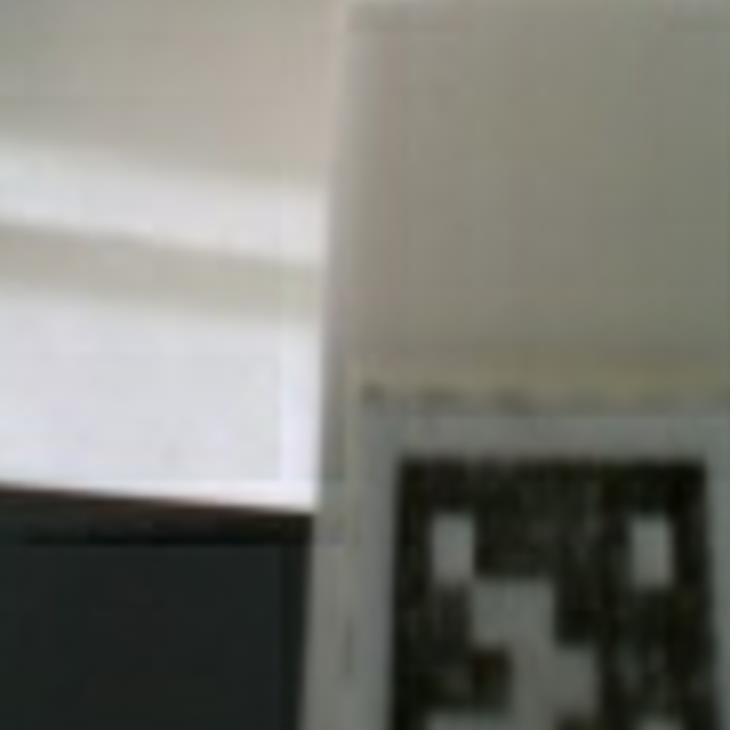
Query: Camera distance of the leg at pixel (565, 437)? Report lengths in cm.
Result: 7.4cm
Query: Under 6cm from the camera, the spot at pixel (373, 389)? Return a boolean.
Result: false
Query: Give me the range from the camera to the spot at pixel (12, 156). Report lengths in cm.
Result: 12.4cm
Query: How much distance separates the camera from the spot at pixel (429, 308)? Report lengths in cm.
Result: 7.7cm
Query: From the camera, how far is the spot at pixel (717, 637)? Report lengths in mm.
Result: 71mm
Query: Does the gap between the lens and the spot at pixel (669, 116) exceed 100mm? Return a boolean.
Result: false
